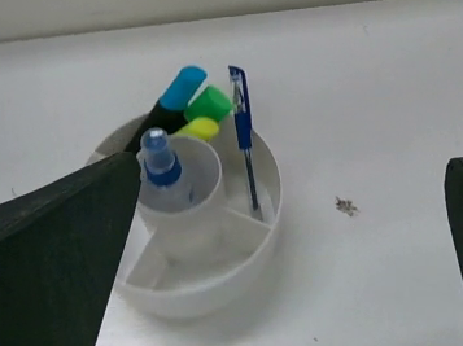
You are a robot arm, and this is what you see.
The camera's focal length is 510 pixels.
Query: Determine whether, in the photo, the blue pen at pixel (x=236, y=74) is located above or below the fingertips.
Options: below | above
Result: above
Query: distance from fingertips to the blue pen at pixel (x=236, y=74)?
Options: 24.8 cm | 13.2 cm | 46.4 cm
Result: 24.8 cm
